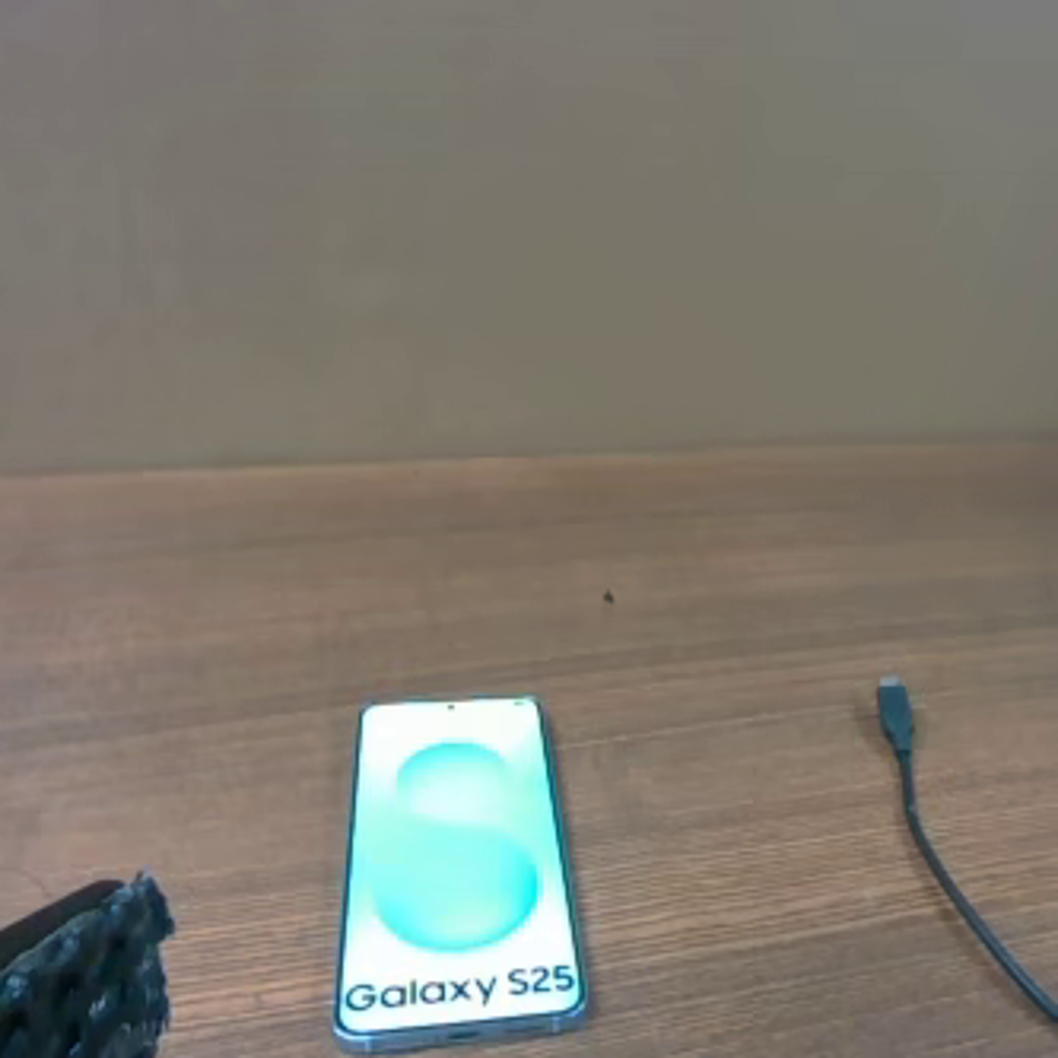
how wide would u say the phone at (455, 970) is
6.8 cm.
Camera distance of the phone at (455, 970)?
29.2 cm.
